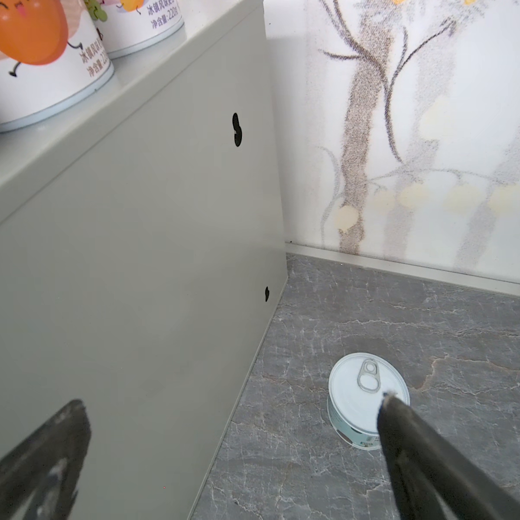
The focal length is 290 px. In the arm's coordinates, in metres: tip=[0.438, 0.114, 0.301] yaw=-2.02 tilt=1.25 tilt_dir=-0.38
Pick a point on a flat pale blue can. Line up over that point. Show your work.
Flat pale blue can: pixel (359, 388)
Where the gripper would land: (287, 513)
Gap right in the picture ≈ 0.090 m
Gap up in the picture ≈ 0.087 m
Picture right, in the arm's axes = (cos(yaw), sin(yaw)) = (cos(-2.02), sin(-2.02)) = (-0.434, -0.901)
Picture up, in the arm's axes = (-sin(yaw), cos(yaw)) = (0.901, -0.434)
Move = gap right × picture right + gap up × picture up = 0.090 × (-0.434, -0.901) + 0.087 × (0.901, -0.434) = (0.039, -0.119) m
Goal = tip + move = (0.438, 0.114) + (0.039, -0.119) = (0.477, -0.005) m
Length of the move = √(0.039² + (-0.119)²) = 0.125 m
Lined up before the move (within 0.02 m)? 0.125 ≥ 0.02, so no
